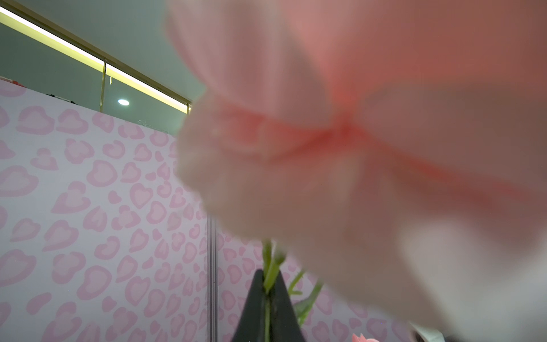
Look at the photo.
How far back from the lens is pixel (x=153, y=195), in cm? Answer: About 65.1 centimetres.
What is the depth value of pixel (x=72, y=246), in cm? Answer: About 46.0 centimetres.
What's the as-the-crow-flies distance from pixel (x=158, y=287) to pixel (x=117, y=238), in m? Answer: About 0.210 metres.
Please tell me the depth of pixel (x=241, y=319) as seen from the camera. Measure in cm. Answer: About 6.5 centimetres.
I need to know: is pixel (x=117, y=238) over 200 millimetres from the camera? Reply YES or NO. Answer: YES.
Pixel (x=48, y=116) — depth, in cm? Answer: About 44.6 centimetres.
